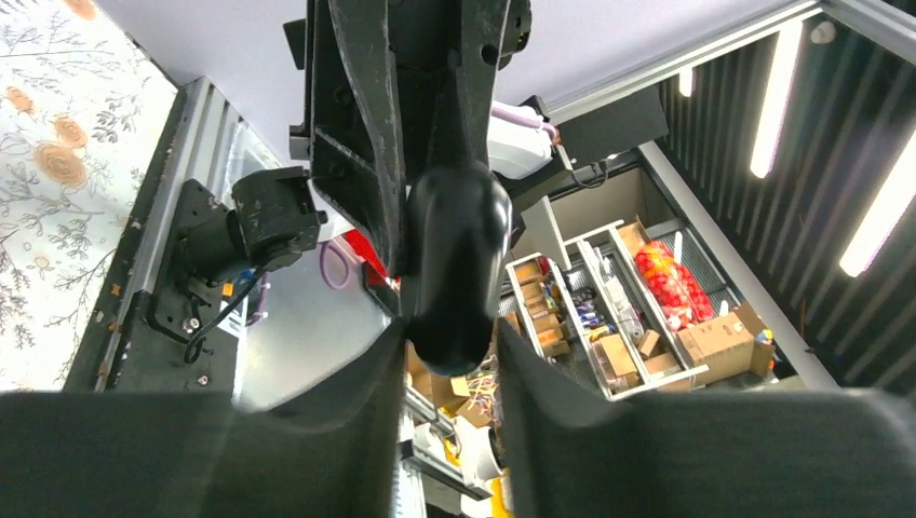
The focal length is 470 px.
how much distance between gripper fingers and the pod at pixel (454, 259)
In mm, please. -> 32 mm
